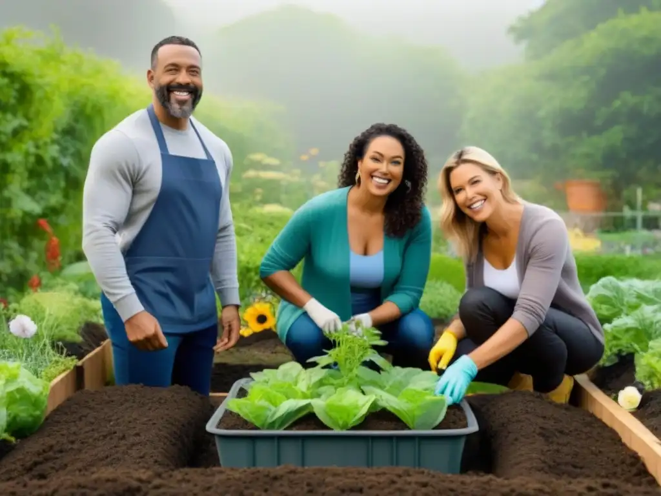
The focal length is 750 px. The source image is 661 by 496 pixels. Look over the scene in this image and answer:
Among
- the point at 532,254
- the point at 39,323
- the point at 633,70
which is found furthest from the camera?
the point at 633,70

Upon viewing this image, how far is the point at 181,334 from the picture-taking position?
2586 mm

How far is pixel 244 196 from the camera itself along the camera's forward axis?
19.4 ft

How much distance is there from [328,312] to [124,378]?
0.74 meters

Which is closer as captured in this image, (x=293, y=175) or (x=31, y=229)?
(x=31, y=229)

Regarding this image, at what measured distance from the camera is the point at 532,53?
5.68m

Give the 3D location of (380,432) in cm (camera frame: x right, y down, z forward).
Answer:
(13, 46, 189)

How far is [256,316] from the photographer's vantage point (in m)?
3.96

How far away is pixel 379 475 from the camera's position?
1.59 metres

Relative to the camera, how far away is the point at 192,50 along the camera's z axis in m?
2.56

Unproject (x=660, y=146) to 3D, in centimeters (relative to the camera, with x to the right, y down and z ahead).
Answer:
(238, -73, 542)

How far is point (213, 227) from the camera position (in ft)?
8.72

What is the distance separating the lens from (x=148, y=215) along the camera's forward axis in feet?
8.21

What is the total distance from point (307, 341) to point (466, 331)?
58 centimetres

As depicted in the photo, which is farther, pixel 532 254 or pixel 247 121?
pixel 247 121

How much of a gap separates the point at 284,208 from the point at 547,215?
11.3ft

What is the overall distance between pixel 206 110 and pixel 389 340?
3.54 meters

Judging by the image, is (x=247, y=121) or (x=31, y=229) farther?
(x=247, y=121)

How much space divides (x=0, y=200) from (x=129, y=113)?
1.51m

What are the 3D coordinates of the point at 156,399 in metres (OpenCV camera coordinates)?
(-0.53, 0.46, 2.30)

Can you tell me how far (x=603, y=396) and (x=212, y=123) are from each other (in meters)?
4.02

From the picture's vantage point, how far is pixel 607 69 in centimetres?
550

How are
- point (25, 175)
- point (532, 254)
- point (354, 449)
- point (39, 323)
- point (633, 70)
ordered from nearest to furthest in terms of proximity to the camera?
point (354, 449) < point (532, 254) < point (39, 323) < point (25, 175) < point (633, 70)
